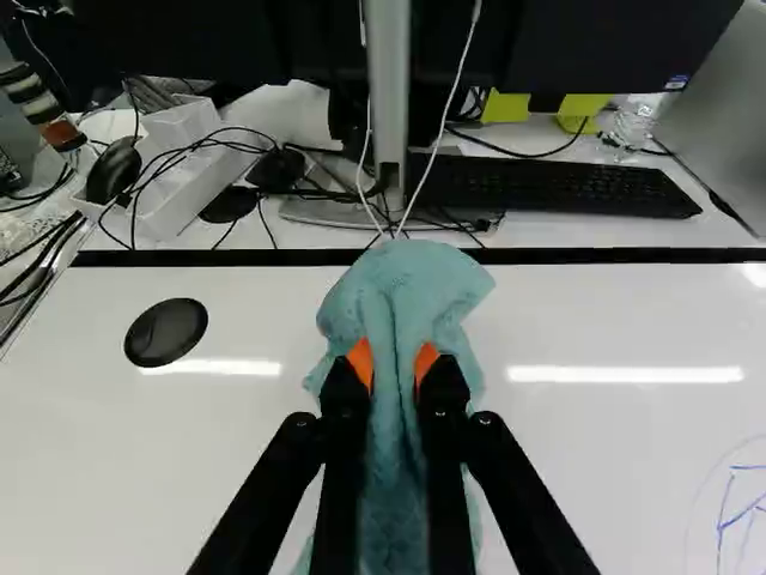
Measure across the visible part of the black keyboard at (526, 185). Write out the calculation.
Physical span ~ 40.2 cm
Edges: (426, 181), (682, 192)
Span in pixels = sqrt((682 - 426)**2 + (192 - 181)**2) = 256 px
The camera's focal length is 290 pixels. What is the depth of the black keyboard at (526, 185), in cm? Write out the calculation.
Distance from the camera = focal length * physical span / span in pixels = 290 * 40.2 / 256 = 45.5 cm
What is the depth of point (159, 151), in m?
0.448
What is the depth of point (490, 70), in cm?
35.2
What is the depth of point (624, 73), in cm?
35.0
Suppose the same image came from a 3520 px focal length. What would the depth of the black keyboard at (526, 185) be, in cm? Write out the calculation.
Distance from the camera = focal length * physical span / span in pixels = 3520 * 40.2 / 256 = 552.8 cm
